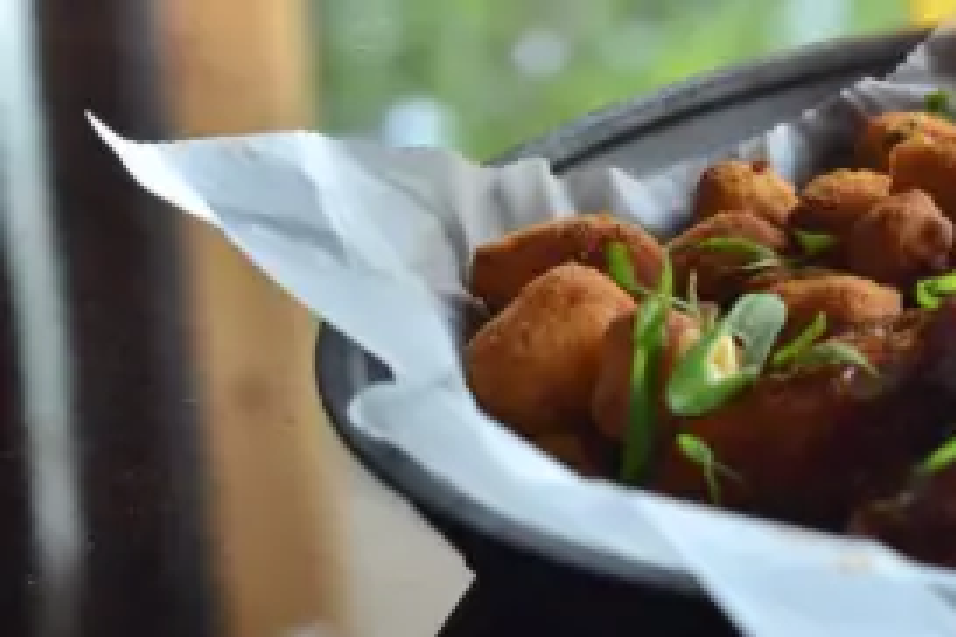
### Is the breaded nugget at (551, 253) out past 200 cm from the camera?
no

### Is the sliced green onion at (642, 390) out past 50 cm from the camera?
yes

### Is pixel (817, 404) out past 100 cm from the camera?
no

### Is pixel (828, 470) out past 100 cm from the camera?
no

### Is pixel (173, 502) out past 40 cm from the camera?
yes

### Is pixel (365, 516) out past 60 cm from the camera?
yes

